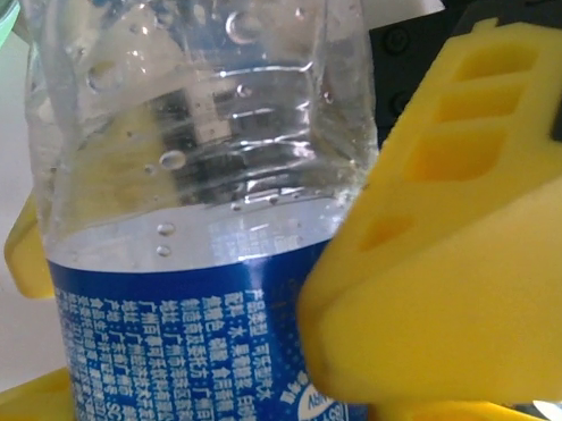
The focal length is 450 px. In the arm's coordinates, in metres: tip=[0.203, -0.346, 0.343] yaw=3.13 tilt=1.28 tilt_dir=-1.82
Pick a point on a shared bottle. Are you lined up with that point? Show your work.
Shared bottle: at (201, 178)
Where the gripper would land if lowered vertically: below the image
Offset right in the image ≈ -0.035 m
Offset up in the image ≈ 0.006 m
Image right, in the arm's axes = (cos(yaw), sin(yaw)) = (cos(3.13), sin(3.13)) = (-1.000, 0.012)
Image up, in the arm's axes = (-sin(yaw), cos(yaw)) = (-0.012, -1.000)
Move = offset right · image right + offset up · image up = -0.035 · (-1.000, 0.012) + 0.006 · (-0.012, -1.000) = (0.035, -0.006) m
Goal = tip + move = (0.203, -0.346) + (0.035, -0.006) = (0.238, -0.352) m
Distance to move = √(0.035² + (-0.006)²) = 0.036 m
Lined up (within 0.02 m)? 0.036 ≥ 0.02, so no
